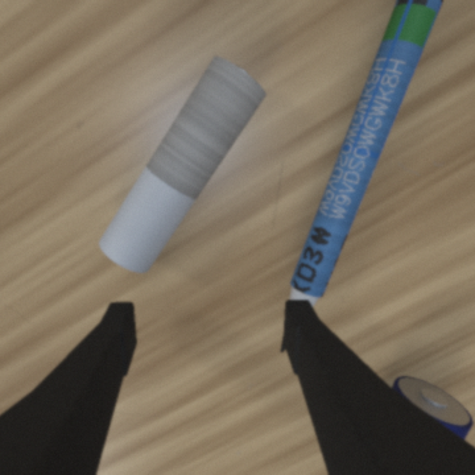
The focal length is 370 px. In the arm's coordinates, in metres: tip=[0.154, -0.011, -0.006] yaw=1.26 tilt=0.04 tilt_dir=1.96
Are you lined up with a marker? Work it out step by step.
Marker: at (363, 144)
Where the gripper would land: (208, 302)
Gap right in the image ≈ 0.046 m
Gap up in the image ≈ 0.056 m
Image right, in the arm's axes = (cos(yaw), sin(yaw)) = (cos(1.26), sin(1.26)) = (0.306, 0.952)
Image up, in the arm's axes = (-sin(yaw), cos(yaw)) = (-0.952, 0.306)
Move = gap right × image right + gap up × image up = 0.046 × (0.306, 0.952) + 0.056 × (-0.952, 0.306) = (-0.039, 0.061) m
Target = tip + move = (0.154, -0.011) + (-0.039, 0.061) = (0.115, 0.050) m
Distance to move = √((-0.039)² + 0.061²) = 0.072 m
Lined up (within 0.02 m)? 0.072 ≥ 0.02, so no
